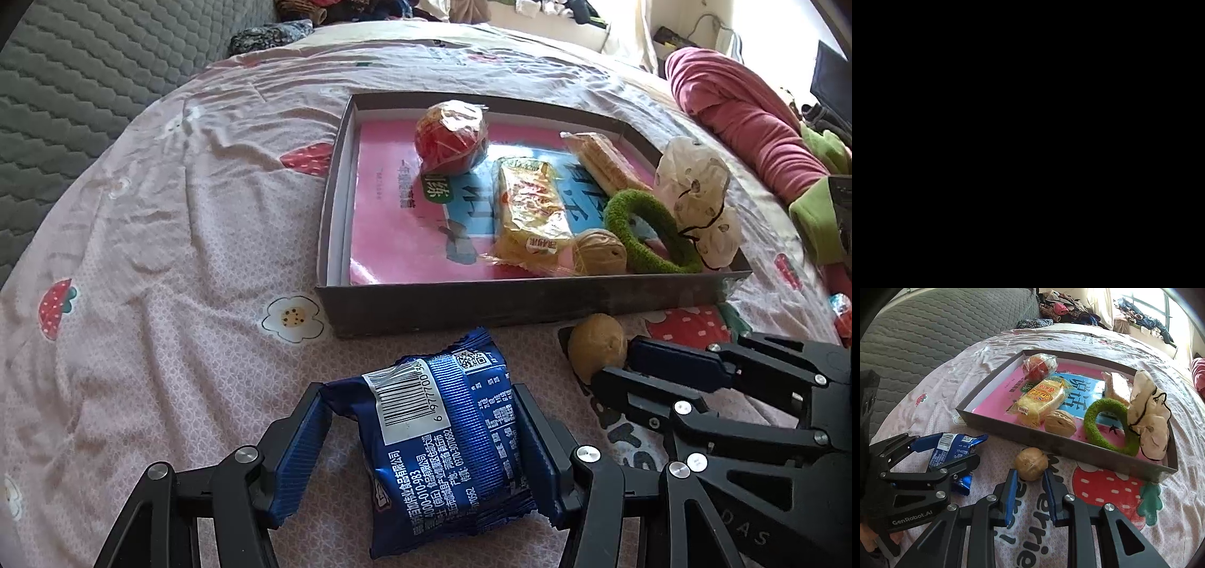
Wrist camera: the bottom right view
[INFO] measured depth of the yellow packet near (1041, 398) (centimeters): 15.7
[INFO] the walnut near (1031, 464) → the red wrapped ball near (1039, 366) length (centimeters): 15.2
[INFO] nearest to cam (the red wrapped ball near (1039, 366)|the walnut near (1031, 464)): walnut
[INFO] the grey box near (998, 429) distance from viewpoint (centimeters): 15.7
[INFO] the spot at pixel (1072, 401) compared to the spot at pixel (1078, 350), nearer: spot at pixel (1072, 401)
[INFO] distance camera to the spot at pixel (981, 388) (centimeters): 20.8
